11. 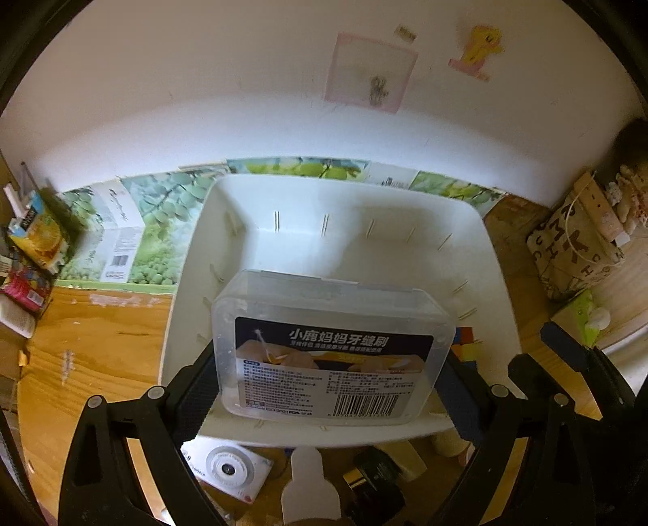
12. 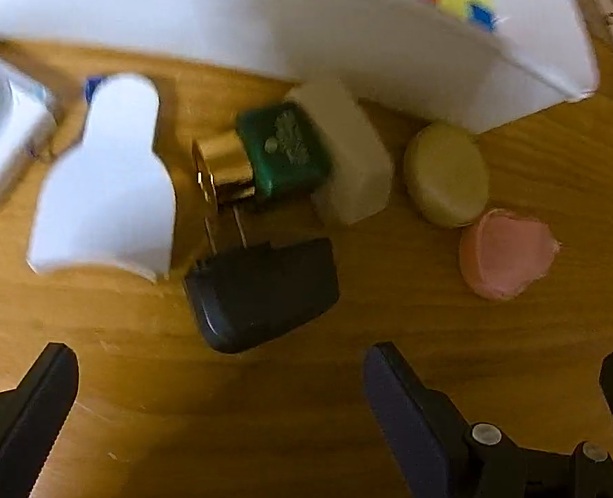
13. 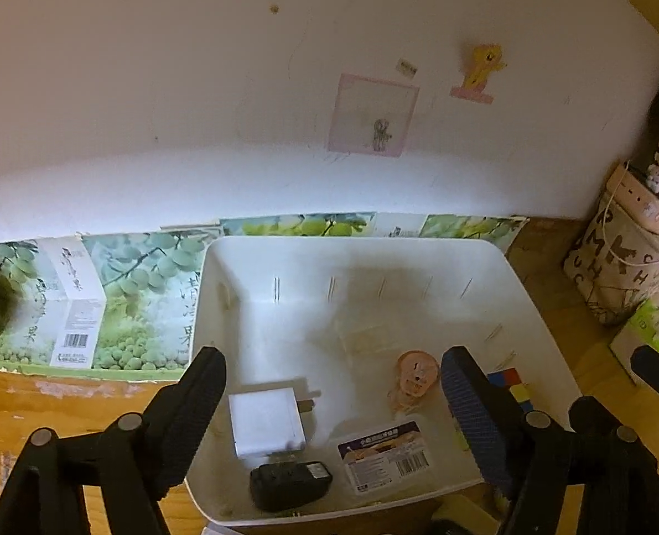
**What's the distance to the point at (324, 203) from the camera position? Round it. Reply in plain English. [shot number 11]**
It's roughly 27 cm from the lens.

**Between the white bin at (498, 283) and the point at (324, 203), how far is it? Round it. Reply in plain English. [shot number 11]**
They're about 21 cm apart.

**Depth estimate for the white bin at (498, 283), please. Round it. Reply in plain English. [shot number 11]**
The camera is 22 cm from the white bin at (498, 283).

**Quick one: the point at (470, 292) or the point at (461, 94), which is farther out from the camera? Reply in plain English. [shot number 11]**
The more distant is the point at (470, 292).

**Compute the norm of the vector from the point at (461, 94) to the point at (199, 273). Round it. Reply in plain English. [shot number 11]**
They're about 31 cm apart.

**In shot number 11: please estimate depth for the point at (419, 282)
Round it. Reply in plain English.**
30 cm from the camera.

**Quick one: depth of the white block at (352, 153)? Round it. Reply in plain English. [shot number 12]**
Its depth is about 16 cm.

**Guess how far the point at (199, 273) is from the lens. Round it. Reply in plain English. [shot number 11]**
It's about 21 cm away.

